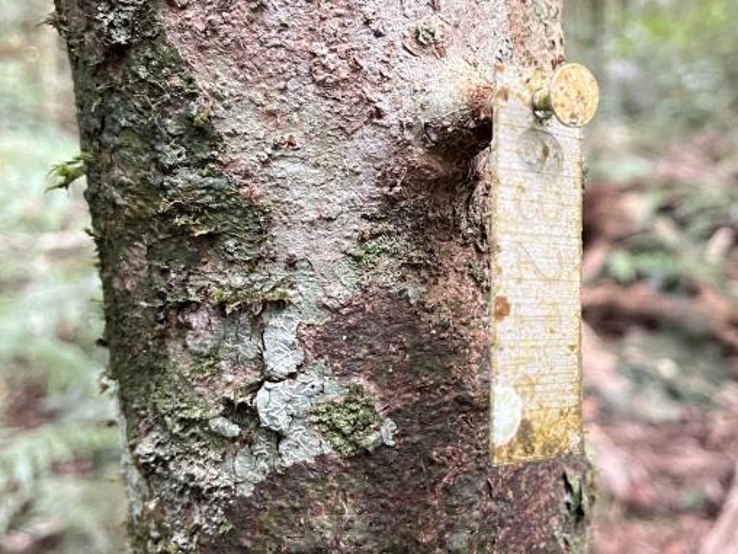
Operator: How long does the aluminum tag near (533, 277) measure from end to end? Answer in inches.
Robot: About 2.6 inches
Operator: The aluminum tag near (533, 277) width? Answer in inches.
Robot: About 0.6 inches
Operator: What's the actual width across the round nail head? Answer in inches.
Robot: About 0.4 inches
